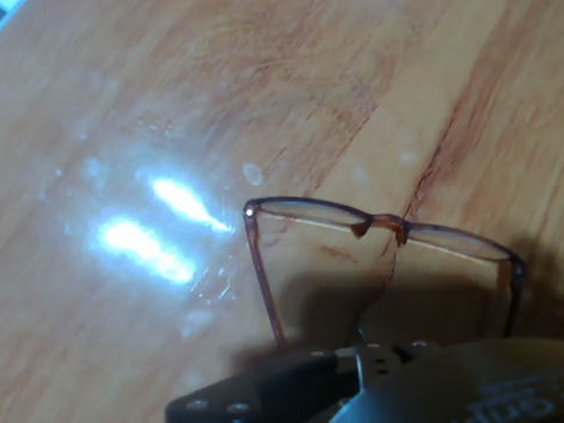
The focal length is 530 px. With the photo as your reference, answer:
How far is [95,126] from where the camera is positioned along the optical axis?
0.835ft

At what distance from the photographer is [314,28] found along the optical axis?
0.268m

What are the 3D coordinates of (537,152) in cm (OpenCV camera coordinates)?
(13.2, -3.1, 27.5)

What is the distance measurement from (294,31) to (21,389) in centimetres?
21.2

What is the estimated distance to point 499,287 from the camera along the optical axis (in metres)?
0.267

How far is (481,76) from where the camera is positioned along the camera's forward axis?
0.903 ft

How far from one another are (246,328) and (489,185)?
142 mm

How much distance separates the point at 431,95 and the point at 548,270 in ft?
0.350

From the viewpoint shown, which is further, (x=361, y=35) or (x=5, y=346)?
(x=361, y=35)

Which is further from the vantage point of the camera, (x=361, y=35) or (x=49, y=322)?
(x=361, y=35)

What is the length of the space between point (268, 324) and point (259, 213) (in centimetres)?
5.4

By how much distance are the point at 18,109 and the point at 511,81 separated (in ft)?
0.805

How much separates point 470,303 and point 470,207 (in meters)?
0.048

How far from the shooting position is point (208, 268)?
254 mm

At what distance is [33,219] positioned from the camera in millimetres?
248

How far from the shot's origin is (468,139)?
0.892ft

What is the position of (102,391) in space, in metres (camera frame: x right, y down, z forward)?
(-0.082, 0.083, 0.245)

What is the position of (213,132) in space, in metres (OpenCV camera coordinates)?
(-0.034, -0.039, 0.259)

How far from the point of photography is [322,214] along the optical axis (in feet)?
0.857

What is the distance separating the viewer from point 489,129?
27.3 centimetres
